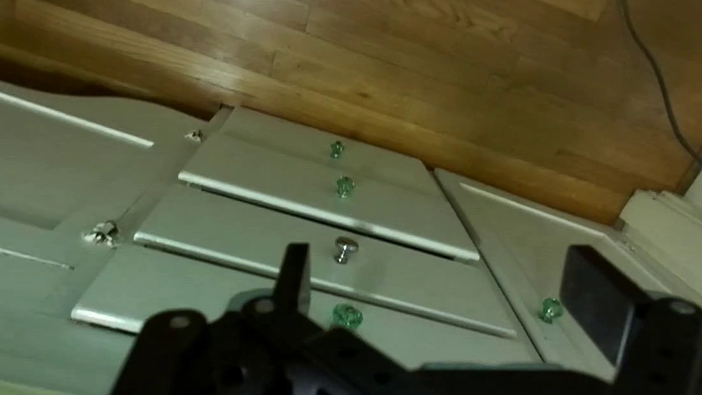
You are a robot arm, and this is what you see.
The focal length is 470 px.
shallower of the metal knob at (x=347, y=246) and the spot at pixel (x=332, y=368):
the spot at pixel (x=332, y=368)
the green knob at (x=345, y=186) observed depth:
73 cm
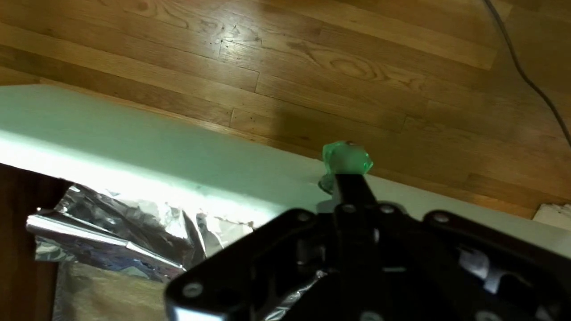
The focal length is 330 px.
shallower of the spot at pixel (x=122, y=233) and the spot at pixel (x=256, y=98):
the spot at pixel (x=122, y=233)
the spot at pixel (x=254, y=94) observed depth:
92 cm
